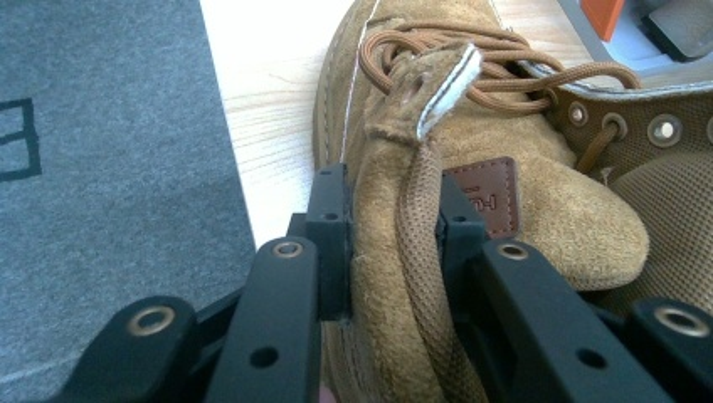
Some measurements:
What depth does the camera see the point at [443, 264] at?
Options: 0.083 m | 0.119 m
0.083 m
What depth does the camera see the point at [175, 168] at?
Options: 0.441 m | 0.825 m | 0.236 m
0.825 m
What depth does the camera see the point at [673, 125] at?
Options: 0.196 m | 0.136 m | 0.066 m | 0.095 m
0.095 m
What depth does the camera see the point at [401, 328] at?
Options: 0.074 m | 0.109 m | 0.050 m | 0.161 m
0.074 m
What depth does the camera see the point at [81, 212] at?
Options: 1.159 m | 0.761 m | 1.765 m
0.761 m
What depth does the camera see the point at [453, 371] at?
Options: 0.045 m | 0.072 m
0.072 m
